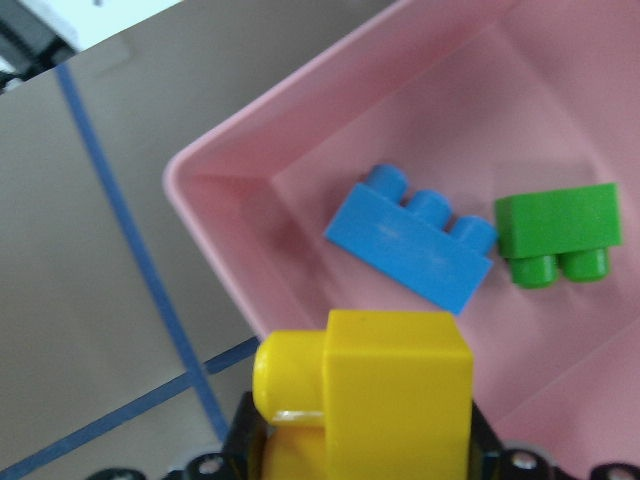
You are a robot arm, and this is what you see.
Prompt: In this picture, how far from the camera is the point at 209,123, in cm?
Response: Its depth is about 32.2 cm.

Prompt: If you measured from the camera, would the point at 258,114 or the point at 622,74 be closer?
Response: Looks like the point at 258,114.

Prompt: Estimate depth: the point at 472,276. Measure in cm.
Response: I'd say 27.6 cm.

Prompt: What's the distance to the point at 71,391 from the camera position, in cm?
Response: 31.4 cm from the camera.

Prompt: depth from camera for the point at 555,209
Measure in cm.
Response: 28.0 cm, roughly.

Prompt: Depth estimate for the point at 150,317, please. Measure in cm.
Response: About 31.5 cm from the camera.

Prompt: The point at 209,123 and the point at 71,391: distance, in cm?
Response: The distance is about 20.6 cm.

